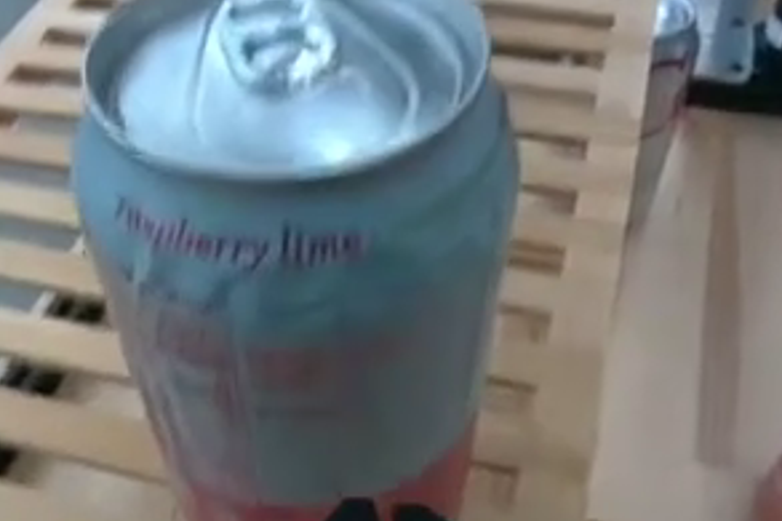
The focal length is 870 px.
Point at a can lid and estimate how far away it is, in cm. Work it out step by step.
Pixel: (294, 60)
Edge pixels: (86, 65), (487, 65)
Apparent size = 487 − 86 = 401 px
Physical size ≈ 5.3 cm
Distance from the camera = focal length × physical size ÷ apparent size = 870 × 5.3 ÷ 401 = 11.5 cm
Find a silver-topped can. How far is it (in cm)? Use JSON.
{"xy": [676, 46], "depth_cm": 40.6}
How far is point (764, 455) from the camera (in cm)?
40.2
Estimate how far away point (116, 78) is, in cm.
11.6
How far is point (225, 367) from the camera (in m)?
0.120
